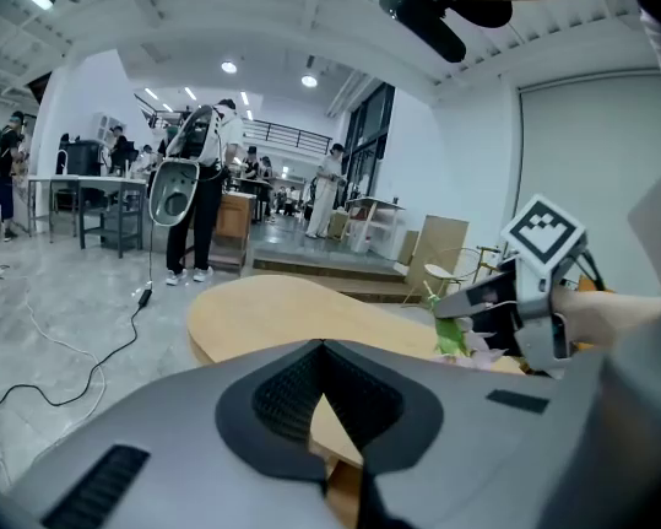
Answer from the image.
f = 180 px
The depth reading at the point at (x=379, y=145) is 3.86 m.
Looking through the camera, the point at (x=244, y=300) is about 0.51 m away.
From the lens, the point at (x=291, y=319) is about 0.48 m away.
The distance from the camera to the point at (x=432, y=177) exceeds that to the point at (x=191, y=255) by 0.58 m.
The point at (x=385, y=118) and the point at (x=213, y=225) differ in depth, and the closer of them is the point at (x=213, y=225).
